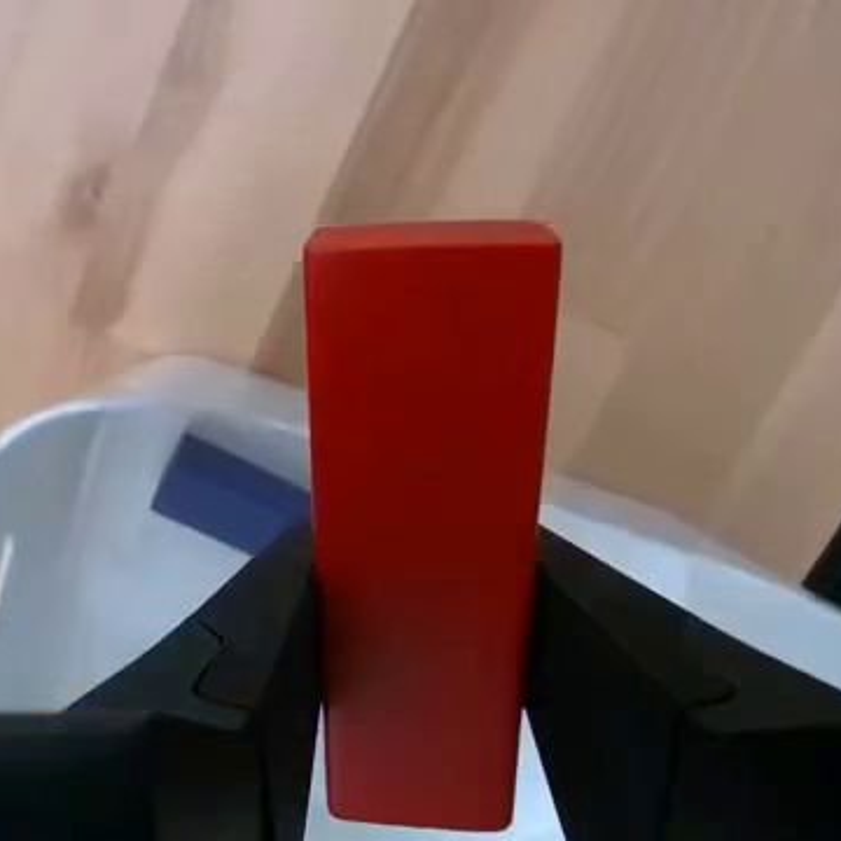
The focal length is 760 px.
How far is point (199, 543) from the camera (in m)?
0.211
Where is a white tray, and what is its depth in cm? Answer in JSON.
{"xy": [29, 526], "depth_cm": 20.0}
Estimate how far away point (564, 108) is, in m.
0.187
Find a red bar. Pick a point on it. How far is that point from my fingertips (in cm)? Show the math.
Where the fingertips would meet: pixel (405, 560), depth ≈ 11.0 cm
Red bar: pixel (428, 421), depth ≈ 7.7 cm
Forward = object depth - fingertip depth = 7.7 - 11.0 = -3.3 cm
Right of the fingertips ≈ -0.1 cm
Down from the fingertips ≈ -2.0 cm
Straight-line distance = √(forward² + right² + down²) = √((-3.3)² + (-0.1)² + (-2.0)²) = 3.9 cm
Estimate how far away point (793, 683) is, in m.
0.061
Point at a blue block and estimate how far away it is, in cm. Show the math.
Location: (225, 494)
Edges: (214, 539), (251, 463)
Apparent size = √((251 - 214)² + (539 - 463)²) = 85 px
True size ≈ 2.3 cm
Depth = focal length × true size / apparent size = 760 × 2.3 / 85 = 20.6 cm
